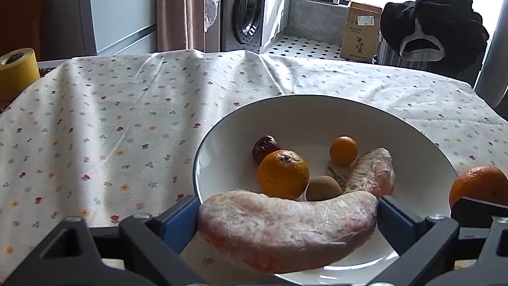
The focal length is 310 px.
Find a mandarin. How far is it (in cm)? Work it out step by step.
Pixel: (282, 174)
Edges: (257, 169), (309, 179)
Apparent span = sqrt((309 - 257)^2 + (179 - 169)^2) = 53 px
Real span ≈ 3.9 cm
Depth = focal length * real span / apparent span = 310 * 3.9 / 53 = 22.8 cm
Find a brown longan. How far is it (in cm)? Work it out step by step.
Pixel: (323, 188)
Edges: (306, 192), (339, 184)
Apparent span = sqrt((339 - 306)^2 + (192 - 184)^2) = 34 px
Real span ≈ 2.5 cm
Depth = focal length * real span / apparent span = 310 * 2.5 / 34 = 22.8 cm
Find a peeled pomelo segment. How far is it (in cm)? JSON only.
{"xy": [286, 233], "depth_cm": 11.7}
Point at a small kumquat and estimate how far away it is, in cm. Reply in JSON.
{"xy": [343, 150], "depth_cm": 26.8}
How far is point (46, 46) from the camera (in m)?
0.789
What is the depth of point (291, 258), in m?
0.111
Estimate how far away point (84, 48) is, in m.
0.787
